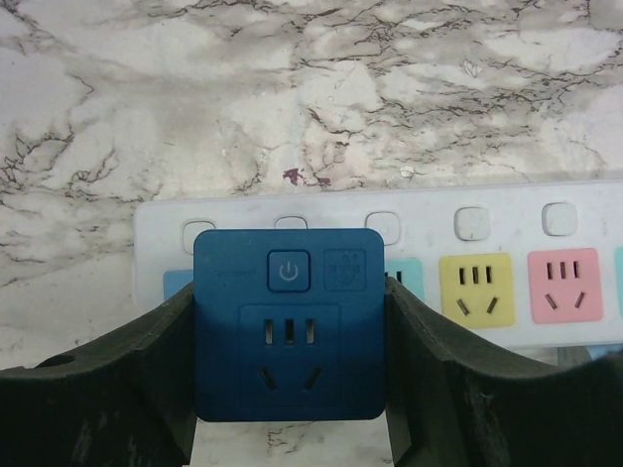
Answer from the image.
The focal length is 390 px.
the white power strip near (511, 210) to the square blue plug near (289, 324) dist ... 122 mm
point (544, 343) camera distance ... 179 mm
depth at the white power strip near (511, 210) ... 180 mm
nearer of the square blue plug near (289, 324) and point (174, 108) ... The square blue plug near (289, 324)
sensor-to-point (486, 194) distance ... 180 mm
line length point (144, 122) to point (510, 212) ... 192 mm
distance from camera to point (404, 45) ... 214 mm
